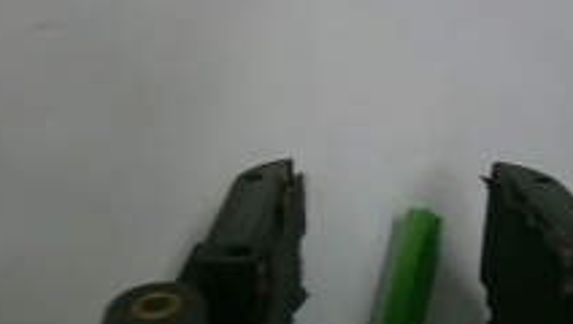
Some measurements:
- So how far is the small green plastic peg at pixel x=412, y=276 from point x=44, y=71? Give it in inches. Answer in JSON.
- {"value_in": 3.2}
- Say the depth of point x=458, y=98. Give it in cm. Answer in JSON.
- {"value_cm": 12.6}
